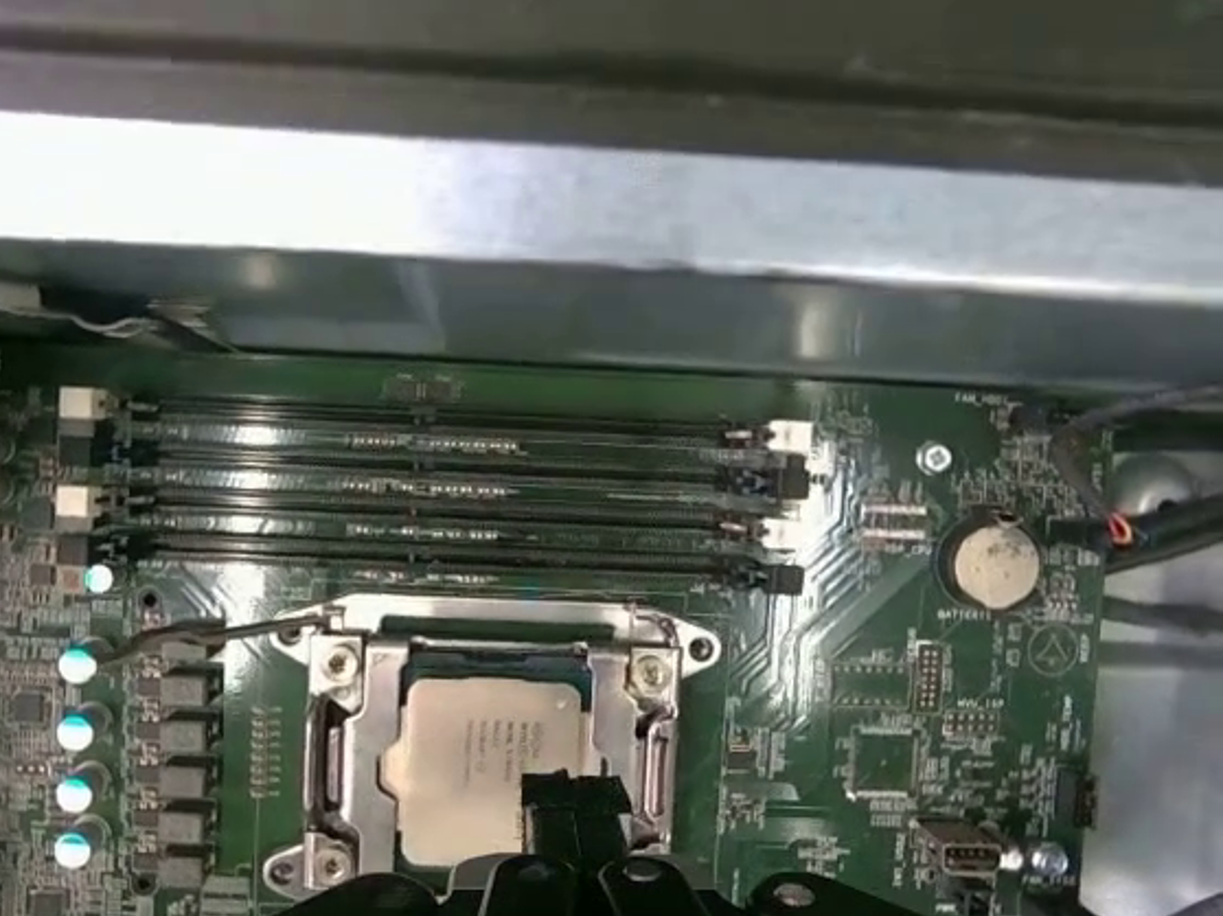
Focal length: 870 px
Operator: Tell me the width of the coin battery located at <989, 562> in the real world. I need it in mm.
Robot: around 23 mm
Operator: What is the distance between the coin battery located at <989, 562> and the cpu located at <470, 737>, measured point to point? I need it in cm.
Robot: around 12.6 cm
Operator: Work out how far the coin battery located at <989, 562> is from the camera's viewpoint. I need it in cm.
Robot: around 19.9 cm
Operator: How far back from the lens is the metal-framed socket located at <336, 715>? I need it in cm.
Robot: around 19.8 cm
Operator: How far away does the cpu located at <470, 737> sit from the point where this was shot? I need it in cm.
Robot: around 19.4 cm
